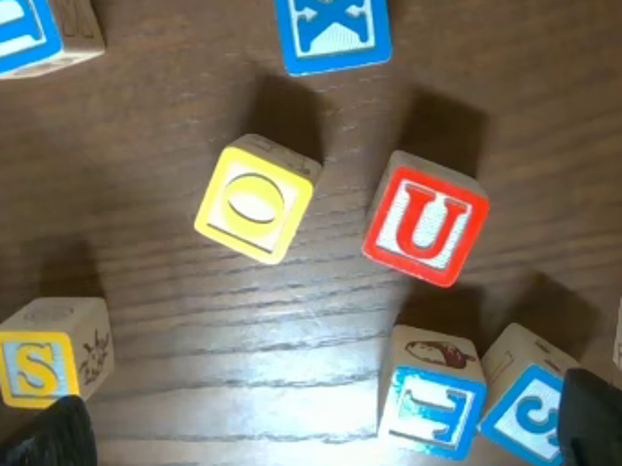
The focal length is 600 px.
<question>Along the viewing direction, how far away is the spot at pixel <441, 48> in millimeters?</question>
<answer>191</answer>
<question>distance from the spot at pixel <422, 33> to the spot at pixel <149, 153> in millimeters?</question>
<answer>102</answer>
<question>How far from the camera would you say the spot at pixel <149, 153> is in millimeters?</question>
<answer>212</answer>
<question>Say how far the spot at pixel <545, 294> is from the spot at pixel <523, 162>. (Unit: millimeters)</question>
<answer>48</answer>
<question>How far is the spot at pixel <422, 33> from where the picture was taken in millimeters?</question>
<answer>190</answer>
